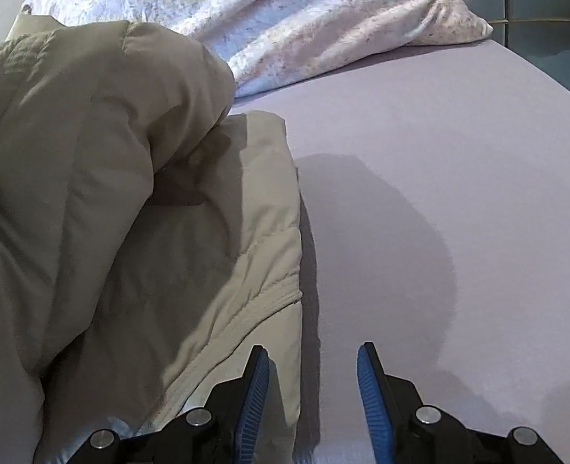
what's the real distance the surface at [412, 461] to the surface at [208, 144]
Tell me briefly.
approx 18.3 cm
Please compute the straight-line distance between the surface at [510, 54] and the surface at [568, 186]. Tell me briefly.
Roughly 23.0 cm in a straight line.
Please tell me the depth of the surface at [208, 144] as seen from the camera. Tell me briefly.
I'd estimate 18.8 cm.
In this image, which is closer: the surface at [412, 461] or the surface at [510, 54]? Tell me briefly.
The surface at [412, 461] is closest.
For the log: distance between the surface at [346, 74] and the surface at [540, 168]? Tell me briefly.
Somewhere around 23.3 cm.
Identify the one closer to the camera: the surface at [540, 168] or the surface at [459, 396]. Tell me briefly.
The surface at [459, 396].
